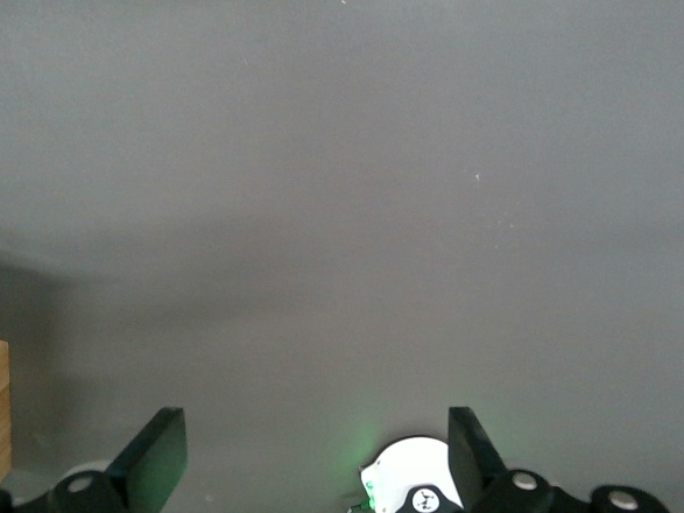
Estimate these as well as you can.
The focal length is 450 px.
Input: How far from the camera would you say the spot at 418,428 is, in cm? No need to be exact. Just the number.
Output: 73
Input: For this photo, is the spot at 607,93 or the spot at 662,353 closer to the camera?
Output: spot at 607,93
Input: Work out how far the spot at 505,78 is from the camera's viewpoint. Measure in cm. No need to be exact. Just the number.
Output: 53
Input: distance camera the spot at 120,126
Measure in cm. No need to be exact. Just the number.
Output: 54
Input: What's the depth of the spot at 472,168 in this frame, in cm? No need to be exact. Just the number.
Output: 57
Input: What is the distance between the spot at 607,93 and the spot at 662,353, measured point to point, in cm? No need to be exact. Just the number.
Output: 42
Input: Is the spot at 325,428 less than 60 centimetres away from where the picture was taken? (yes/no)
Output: No
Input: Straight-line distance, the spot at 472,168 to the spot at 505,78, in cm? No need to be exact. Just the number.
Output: 11
